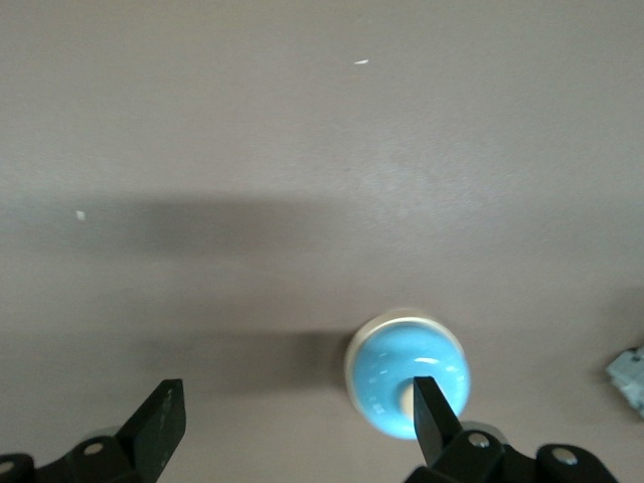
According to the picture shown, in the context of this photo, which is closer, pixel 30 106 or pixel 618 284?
pixel 30 106

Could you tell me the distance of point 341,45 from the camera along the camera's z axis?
0.659ft

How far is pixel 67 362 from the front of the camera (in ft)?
0.69

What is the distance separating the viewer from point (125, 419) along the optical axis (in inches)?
8.40

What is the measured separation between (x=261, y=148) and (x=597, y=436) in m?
0.25

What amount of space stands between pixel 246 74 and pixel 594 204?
0.20 metres

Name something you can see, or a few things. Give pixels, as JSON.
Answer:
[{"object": "blue bell", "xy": [408, 374]}]

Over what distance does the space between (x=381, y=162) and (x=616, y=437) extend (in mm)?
212

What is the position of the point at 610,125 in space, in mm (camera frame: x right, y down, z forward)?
(156, -64, 211)

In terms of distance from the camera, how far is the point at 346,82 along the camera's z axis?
0.20m

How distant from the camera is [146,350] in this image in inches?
8.29

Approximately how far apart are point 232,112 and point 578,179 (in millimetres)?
190

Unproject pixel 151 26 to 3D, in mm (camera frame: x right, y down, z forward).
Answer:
(-88, -110, 196)

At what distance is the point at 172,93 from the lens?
199 millimetres

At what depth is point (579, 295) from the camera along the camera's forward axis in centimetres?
21.9

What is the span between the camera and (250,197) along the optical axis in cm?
20.6

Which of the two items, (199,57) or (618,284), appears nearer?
(199,57)
